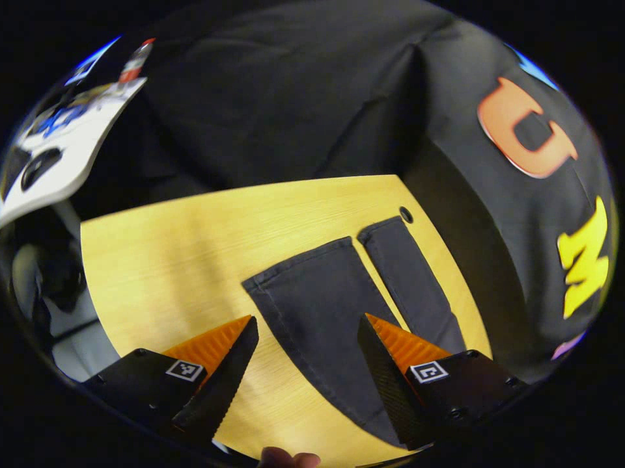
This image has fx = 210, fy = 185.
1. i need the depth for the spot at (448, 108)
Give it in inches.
16.2
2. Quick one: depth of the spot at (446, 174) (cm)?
51.7
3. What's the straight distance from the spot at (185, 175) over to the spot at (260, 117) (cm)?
44.5
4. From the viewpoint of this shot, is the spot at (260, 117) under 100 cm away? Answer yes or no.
yes
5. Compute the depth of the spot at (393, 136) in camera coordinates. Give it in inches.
23.6
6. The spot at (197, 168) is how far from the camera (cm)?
73.9
